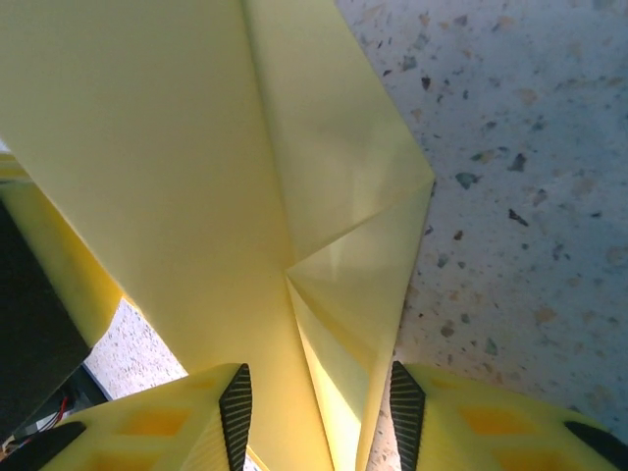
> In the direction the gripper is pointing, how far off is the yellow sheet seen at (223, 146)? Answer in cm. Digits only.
3.0
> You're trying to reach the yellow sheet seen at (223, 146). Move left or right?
left
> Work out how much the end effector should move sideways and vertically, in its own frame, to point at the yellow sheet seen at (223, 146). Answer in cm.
left 2.5, then up 5.0
